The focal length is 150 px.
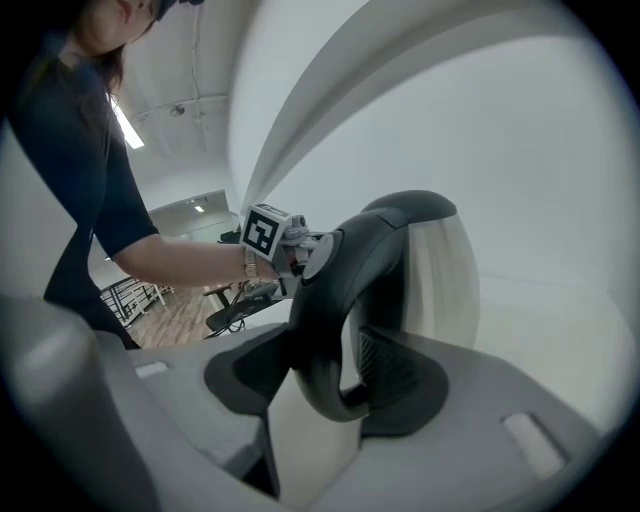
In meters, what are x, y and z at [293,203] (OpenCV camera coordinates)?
(-0.177, -0.301, 0.888)

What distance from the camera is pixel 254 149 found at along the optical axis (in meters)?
0.76

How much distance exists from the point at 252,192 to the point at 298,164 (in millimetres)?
930

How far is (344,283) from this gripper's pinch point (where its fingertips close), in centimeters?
4.1

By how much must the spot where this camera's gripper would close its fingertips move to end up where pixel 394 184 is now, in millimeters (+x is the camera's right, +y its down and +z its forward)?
(199, -235, 254)

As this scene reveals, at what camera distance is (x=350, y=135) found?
0.40 m

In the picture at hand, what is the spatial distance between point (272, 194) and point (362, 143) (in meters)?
0.94

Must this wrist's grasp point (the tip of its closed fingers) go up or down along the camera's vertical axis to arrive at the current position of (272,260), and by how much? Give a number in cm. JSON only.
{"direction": "up", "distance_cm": 4.1}

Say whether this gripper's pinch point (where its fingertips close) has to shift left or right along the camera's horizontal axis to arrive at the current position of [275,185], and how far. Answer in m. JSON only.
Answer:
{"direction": "left", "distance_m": 0.340}

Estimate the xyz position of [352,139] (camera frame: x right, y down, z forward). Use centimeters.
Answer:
(9.4, -35.6, 40.5)

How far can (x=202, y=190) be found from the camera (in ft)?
7.17

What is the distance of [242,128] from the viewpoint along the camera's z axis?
2.906 ft

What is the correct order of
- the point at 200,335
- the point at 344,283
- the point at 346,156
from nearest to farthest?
1. the point at 344,283
2. the point at 346,156
3. the point at 200,335

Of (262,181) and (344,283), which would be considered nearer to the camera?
(344,283)

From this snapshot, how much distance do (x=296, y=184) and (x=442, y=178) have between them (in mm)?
696

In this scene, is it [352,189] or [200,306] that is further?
[200,306]

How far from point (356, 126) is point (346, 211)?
29.0 centimetres

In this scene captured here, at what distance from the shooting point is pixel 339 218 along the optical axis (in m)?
0.59

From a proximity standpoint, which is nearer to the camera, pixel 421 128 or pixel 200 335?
pixel 421 128

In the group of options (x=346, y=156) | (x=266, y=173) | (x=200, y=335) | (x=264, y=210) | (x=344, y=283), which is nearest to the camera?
(x=344, y=283)

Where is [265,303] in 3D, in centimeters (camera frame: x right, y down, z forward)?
(-38.2, 34.3, 94.7)

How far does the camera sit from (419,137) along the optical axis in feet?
0.84

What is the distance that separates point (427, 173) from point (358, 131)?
245 mm

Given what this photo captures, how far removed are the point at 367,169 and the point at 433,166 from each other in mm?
193

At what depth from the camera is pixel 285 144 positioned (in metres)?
0.69

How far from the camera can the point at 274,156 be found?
0.80 meters

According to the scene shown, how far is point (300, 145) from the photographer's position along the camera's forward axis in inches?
24.74
